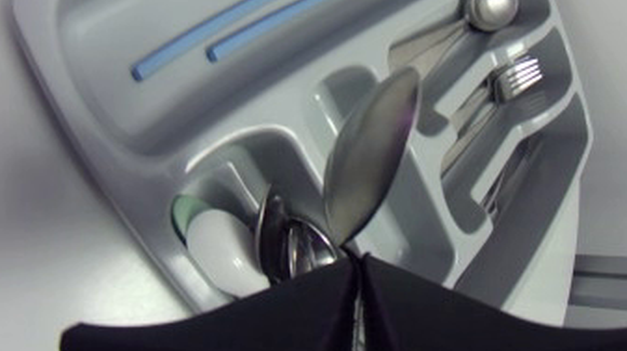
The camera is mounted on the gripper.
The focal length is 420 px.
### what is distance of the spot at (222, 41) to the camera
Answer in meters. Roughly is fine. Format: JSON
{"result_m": 0.18}

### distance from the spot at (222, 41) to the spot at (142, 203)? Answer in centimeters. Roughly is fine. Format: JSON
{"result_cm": 9}

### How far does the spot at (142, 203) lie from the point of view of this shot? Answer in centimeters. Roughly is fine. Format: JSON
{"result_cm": 14}

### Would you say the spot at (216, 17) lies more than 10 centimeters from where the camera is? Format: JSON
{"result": true}

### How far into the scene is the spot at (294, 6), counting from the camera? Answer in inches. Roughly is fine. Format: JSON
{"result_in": 8}

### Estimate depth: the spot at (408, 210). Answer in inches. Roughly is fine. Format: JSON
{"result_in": 9}

